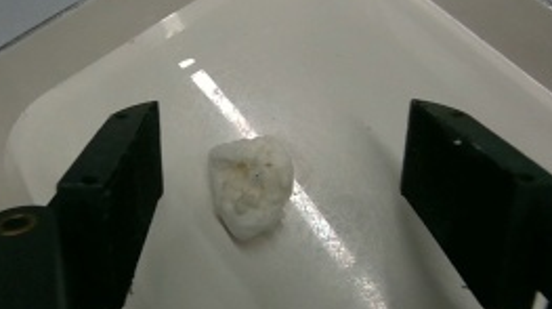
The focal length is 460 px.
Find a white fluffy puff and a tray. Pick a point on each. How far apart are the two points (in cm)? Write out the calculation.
White fluffy puff: pixel (250, 162), depth ≈ 11.4 cm
Tray: pixel (322, 13), depth ≈ 14.5 cm
Offset in the image plane ≈ 4.9 cm
Depth offset = 14.5 − 11.4 = 3.1 cm
Distance = √(offset in the image plane² + depth offset²) = √(4.9² + 3.1²) = 5.8 cm
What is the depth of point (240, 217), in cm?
10.9
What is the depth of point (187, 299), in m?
0.107
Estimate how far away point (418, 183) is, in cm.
8.9
